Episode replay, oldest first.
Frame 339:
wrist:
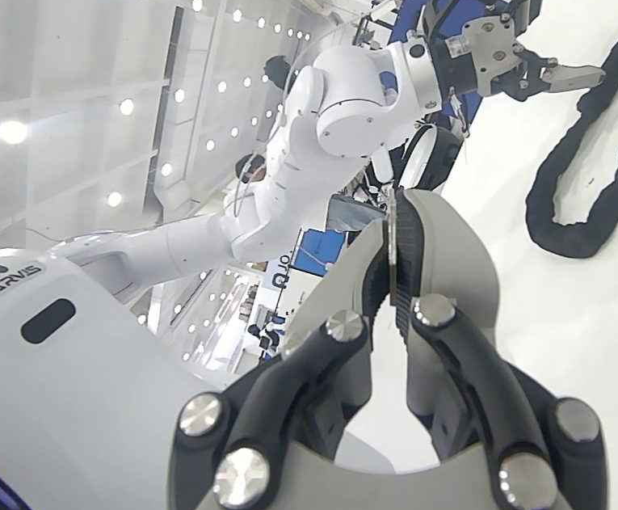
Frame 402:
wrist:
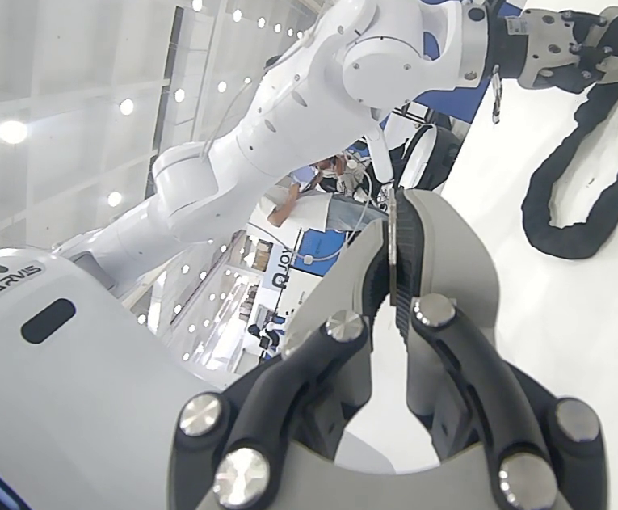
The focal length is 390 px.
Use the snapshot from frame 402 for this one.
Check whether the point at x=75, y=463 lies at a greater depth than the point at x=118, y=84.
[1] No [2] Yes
1
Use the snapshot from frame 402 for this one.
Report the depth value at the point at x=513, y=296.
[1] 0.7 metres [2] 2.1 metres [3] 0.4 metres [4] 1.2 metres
3
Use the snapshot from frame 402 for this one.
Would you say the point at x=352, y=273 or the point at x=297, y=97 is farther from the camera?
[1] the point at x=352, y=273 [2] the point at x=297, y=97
2
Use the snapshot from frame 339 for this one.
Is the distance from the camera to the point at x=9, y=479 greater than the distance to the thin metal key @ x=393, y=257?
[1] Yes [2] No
1
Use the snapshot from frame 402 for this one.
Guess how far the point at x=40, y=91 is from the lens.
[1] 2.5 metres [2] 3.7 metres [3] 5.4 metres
2
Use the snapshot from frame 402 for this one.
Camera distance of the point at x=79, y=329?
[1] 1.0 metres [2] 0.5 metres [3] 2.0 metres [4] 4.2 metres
2
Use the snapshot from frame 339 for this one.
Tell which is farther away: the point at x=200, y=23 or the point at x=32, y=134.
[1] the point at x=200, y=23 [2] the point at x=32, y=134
1
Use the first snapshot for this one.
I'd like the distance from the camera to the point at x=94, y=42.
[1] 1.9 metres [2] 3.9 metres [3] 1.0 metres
2
